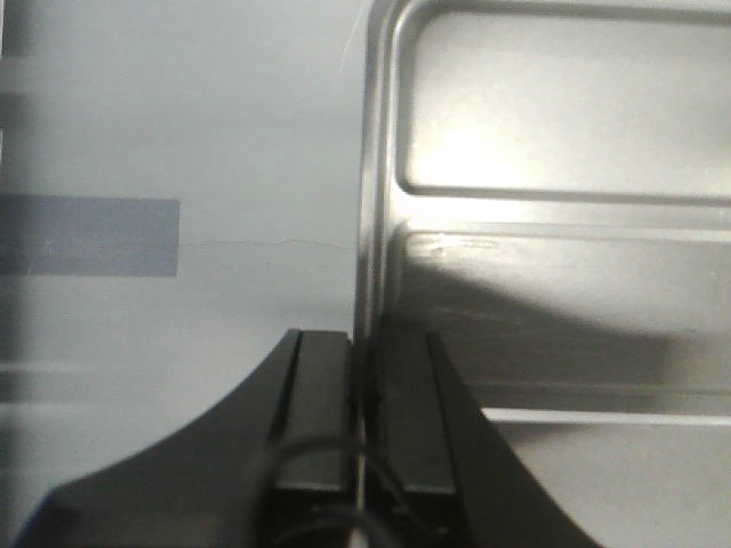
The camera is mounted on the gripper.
**Question:** Is the spot at pixel (x=468, y=127) more distant from the camera than 2 inches?
**Answer:** Yes

**Question:** How far does the spot at pixel (x=674, y=375) lie from the point of view of this shot? Round it. Say it as you would aloud.
**Answer:** Five inches

**Question:** Report the point-to-point distance between the spot at pixel (x=387, y=469) and the spot at pixel (x=674, y=375). Round it. Say it as you would aloud.
**Answer:** Four inches

**Question:** How far back from the lens is the spot at pixel (x=451, y=95)? Round it. Say it as you would aloud.
**Answer:** Five inches

**Question:** Which is the more distant of the spot at pixel (x=387, y=469) and the spot at pixel (x=575, y=394)?
**Answer:** The spot at pixel (x=575, y=394)

**Question:** the depth at the spot at pixel (x=512, y=311)? Round it. Say it as you would aloud.
**Answer:** Five inches

